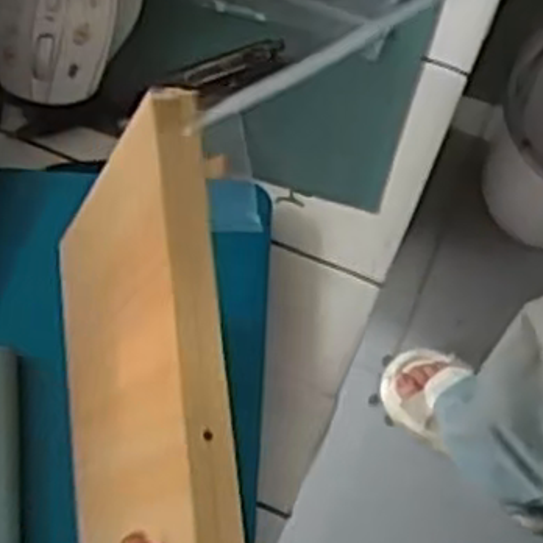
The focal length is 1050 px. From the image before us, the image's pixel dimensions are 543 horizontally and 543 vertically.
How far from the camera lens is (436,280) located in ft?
4.04

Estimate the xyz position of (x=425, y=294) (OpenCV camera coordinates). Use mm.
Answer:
(178, 26, 1232)

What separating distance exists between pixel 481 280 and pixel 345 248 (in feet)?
2.54

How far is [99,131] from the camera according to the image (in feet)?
1.67

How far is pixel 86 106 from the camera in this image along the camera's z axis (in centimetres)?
50.2

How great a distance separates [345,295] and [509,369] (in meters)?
0.37

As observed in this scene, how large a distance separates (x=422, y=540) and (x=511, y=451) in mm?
322

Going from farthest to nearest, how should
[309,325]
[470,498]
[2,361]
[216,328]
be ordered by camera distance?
[470,498]
[309,325]
[2,361]
[216,328]

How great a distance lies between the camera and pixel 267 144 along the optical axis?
0.50m

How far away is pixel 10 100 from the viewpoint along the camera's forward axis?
506mm

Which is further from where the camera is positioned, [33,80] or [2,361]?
[33,80]

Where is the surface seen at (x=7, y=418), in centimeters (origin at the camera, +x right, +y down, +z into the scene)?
(-10.8, 6.0, 43.0)

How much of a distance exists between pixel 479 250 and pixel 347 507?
13.02 inches

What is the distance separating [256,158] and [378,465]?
755 millimetres

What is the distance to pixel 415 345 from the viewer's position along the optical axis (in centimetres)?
123.5

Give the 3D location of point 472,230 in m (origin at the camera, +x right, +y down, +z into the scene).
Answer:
(0.233, -0.049, 1.228)

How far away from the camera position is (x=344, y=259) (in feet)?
1.61

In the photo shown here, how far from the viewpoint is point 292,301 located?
0.49 metres

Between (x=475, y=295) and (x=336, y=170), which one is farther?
(x=475, y=295)

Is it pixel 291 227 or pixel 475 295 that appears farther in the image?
pixel 475 295

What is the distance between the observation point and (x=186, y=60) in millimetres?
508

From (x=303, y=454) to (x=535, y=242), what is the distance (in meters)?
0.83

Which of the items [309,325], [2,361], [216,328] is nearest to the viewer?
[216,328]
